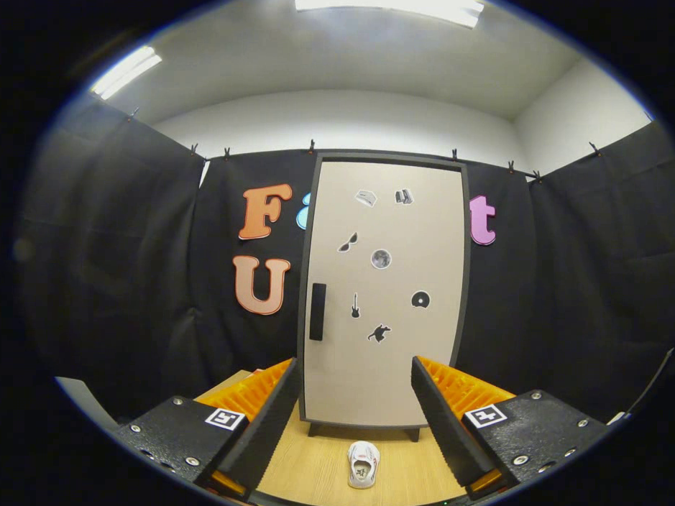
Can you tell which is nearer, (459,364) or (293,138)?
(459,364)

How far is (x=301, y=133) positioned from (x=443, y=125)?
3.122 feet

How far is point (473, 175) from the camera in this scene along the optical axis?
3.403 feet

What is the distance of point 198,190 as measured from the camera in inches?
46.77

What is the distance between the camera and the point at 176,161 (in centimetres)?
100.4

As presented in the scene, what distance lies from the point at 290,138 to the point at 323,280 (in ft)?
3.912

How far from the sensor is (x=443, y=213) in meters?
0.485

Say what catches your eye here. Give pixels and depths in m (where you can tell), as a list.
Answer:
- single small white shoe (363, 463)
- shoe cabinet (382, 290): 0.485 m
- wooden bench (310, 466)
- dark vertical handle (317, 312): 0.483 m

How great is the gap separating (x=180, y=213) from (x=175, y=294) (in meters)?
0.491

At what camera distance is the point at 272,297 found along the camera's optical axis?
1.026m

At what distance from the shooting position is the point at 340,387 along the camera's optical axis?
0.475 meters

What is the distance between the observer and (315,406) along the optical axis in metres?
0.482

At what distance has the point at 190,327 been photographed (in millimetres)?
985

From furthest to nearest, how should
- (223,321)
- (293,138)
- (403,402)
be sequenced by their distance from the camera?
1. (293,138)
2. (223,321)
3. (403,402)

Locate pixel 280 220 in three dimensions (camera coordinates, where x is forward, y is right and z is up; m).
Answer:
(1.098, -0.273, 0.181)

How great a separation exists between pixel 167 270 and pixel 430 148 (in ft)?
5.476

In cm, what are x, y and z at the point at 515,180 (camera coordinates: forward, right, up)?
(98.3, 97.8, 48.5)

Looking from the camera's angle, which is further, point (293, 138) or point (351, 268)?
point (293, 138)
